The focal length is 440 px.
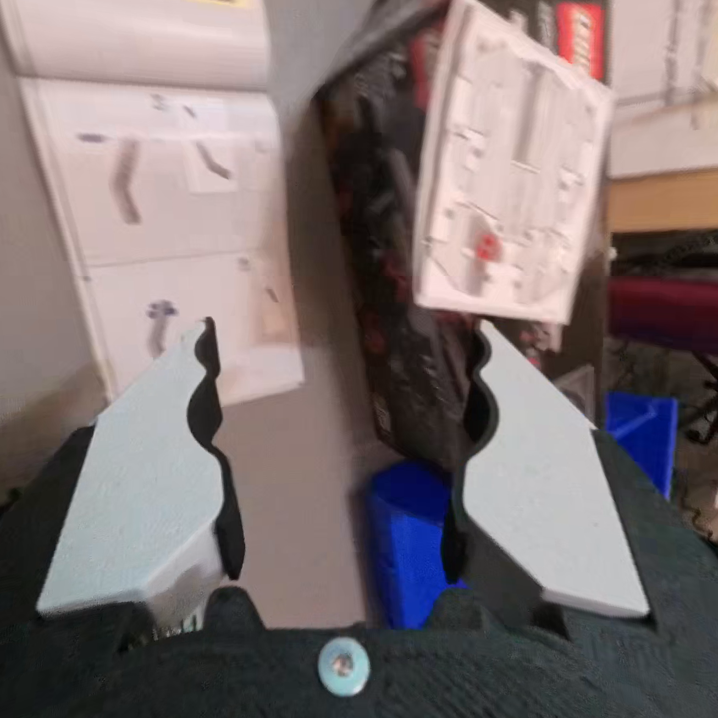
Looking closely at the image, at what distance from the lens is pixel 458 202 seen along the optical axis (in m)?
0.194

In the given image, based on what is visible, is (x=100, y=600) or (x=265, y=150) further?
(x=265, y=150)

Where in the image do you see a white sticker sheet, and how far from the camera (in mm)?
[512,195], 207 mm

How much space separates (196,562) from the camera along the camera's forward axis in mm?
70

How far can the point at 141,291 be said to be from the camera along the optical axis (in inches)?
10.17

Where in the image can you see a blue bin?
(409, 543)

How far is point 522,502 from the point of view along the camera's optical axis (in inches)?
2.92

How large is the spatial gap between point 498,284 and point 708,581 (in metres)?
0.167

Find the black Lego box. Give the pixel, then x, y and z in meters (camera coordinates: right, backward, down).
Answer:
[392,286], at (0.021, -0.287, -0.047)

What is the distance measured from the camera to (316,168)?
0.302 meters

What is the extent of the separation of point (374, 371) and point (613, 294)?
25.0 centimetres

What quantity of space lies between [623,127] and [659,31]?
0.151ft

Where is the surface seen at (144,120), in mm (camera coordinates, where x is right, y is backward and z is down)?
(-114, -231, -128)

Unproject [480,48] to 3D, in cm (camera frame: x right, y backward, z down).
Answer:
(4.9, -18.0, -12.6)

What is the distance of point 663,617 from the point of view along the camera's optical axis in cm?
6.0

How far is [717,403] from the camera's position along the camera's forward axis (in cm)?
209.4

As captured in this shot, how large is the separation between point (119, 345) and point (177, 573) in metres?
0.228

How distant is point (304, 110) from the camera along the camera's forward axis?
28.8cm

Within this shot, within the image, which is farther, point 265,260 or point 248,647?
point 265,260
